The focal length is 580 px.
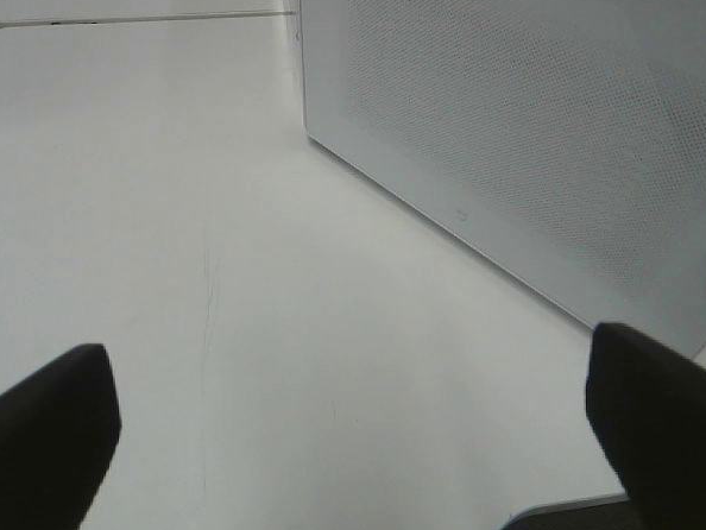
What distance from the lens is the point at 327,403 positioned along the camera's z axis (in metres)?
0.391

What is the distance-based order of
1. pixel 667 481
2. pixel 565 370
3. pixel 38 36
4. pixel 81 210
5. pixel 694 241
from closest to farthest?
pixel 667 481 → pixel 694 241 → pixel 565 370 → pixel 81 210 → pixel 38 36

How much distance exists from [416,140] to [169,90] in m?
0.294

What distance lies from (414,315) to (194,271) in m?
0.171

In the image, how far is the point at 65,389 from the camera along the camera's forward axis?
0.103 metres

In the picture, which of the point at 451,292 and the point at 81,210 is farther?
the point at 81,210

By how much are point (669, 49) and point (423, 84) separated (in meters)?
0.162

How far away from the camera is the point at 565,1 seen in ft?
0.952

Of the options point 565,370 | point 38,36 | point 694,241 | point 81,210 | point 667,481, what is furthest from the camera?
point 38,36

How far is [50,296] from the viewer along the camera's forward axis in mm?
435

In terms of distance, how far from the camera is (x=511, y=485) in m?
0.363

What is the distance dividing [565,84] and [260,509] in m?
0.295

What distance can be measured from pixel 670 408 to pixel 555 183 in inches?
11.35

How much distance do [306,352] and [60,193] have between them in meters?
0.262

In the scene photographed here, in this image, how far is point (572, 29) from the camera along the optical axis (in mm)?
296

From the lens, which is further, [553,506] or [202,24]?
[202,24]

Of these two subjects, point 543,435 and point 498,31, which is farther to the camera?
point 543,435

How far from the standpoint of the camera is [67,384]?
0.103 m

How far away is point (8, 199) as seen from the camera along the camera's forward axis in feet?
1.620

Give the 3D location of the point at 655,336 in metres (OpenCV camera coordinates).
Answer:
(0.192, 0.045, 0.379)

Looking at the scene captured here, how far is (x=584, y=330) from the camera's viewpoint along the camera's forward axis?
432 mm

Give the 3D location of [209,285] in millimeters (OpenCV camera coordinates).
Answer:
(-108, 16, 445)

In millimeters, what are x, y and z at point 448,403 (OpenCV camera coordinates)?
(63, 91, 393)
